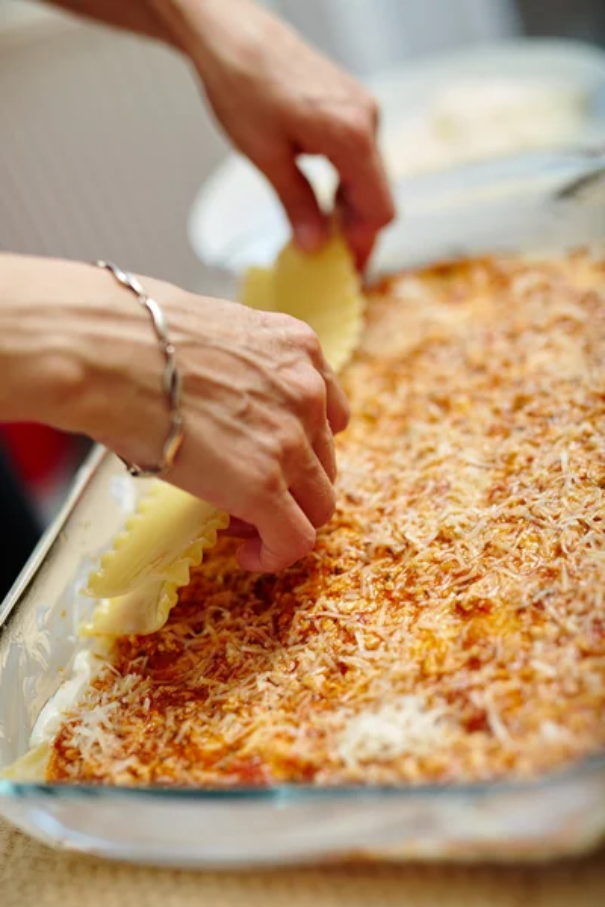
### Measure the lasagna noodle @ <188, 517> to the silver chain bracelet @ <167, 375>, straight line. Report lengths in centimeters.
Estimated: 8.4 cm.

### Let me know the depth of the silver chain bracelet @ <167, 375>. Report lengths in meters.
That's 0.419 m.

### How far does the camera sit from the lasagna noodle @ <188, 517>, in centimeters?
I'd say 48.7 cm.

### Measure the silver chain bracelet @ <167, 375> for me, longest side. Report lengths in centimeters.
Somewhere around 6.4 cm.

